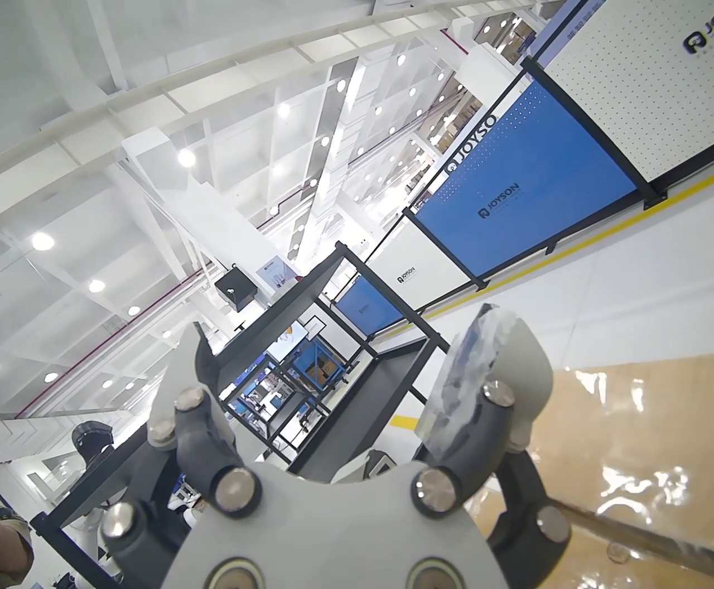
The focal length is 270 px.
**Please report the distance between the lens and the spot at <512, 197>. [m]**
The camera is 1.972 m from the spot at <512, 197>.

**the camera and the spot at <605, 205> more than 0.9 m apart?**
Yep

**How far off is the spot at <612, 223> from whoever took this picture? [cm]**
Looks like 168.2 cm.

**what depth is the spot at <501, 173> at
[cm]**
I'd say 190.3 cm.

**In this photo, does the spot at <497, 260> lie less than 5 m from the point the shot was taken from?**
Yep

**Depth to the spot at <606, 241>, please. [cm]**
Maybe 160.3 cm.

